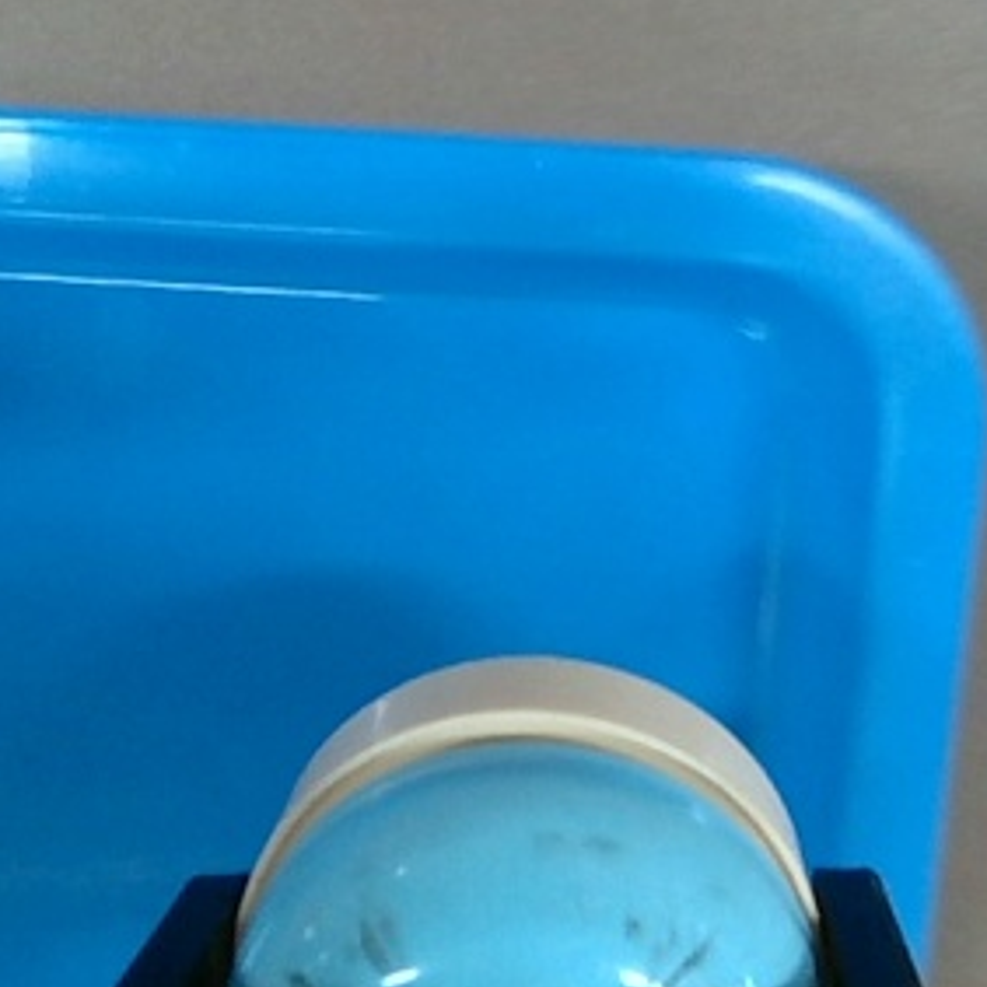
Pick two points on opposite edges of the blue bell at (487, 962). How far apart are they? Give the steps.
Physical span ≈ 5.4 cm
Opposite edges: (236, 962), (817, 962)
Span in the image = 817 − 236 = 581 px
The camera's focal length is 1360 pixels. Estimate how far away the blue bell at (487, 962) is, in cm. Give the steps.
Depth = focal length × physical span / span in the image = 1360 × 5.4 / 581 = 12.6 cm
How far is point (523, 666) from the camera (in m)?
0.146
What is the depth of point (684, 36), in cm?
20.1
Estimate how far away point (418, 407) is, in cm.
20.9
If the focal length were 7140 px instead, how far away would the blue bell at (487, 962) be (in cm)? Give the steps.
Depth = focal length × physical span / span in the image = 7140 × 5.4 / 581 = 66.4 cm
